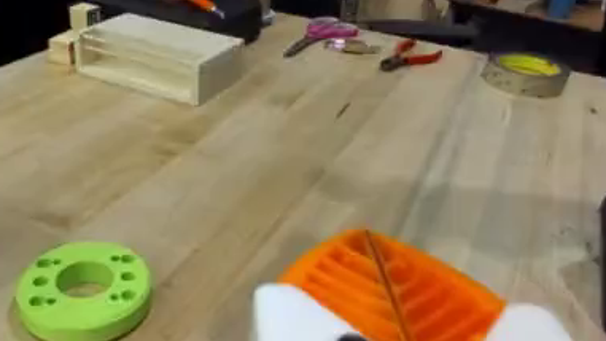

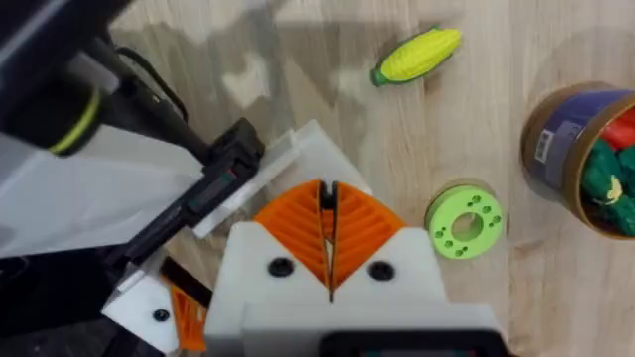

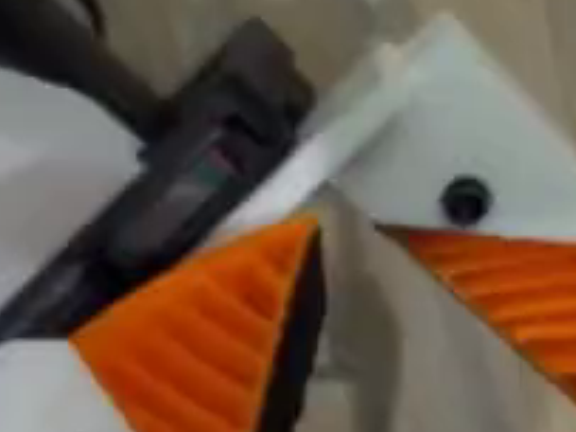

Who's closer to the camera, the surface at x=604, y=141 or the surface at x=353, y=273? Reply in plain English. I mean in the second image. The surface at x=353, y=273 is the nearer one.
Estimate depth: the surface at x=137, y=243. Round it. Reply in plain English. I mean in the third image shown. Its depth is about 0.20 m.
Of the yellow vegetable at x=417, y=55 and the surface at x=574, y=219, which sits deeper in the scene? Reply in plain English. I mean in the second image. The surface at x=574, y=219 is the more distant one.
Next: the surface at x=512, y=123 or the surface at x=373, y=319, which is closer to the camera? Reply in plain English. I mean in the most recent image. The surface at x=512, y=123 is nearer the lens.
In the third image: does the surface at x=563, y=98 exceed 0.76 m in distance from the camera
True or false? False.
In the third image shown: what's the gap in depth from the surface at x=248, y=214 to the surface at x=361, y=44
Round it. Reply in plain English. Around 0.18 m, I think.
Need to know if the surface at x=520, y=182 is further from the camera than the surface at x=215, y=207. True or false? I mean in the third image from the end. True.
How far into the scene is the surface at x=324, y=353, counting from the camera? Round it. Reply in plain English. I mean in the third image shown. Estimated at 0.43 m.
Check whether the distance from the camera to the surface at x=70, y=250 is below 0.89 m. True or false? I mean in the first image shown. True.
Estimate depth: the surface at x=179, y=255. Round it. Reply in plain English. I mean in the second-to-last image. Roughly 0.42 m.
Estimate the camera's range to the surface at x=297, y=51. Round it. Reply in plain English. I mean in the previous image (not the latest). The surface at x=297, y=51 sits about 0.35 m away.
